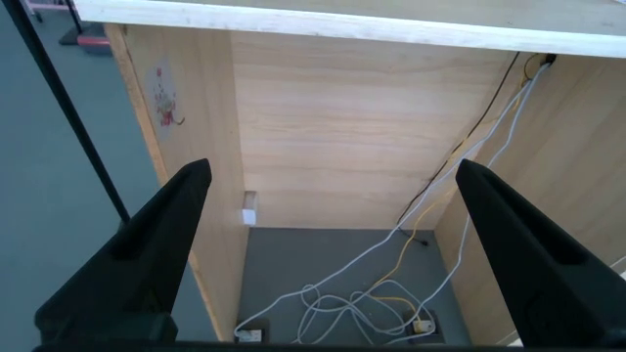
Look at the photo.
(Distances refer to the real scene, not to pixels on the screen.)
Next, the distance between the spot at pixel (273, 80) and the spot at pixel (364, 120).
The distance is about 26.8 cm.
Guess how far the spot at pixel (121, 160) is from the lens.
141.3 cm, roughly.
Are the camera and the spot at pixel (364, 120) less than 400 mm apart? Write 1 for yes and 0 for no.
0
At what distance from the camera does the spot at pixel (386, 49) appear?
It's roughly 73.9 cm from the lens.
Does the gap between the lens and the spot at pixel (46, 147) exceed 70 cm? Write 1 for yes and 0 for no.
1
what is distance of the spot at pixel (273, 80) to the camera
76.5 cm from the camera.
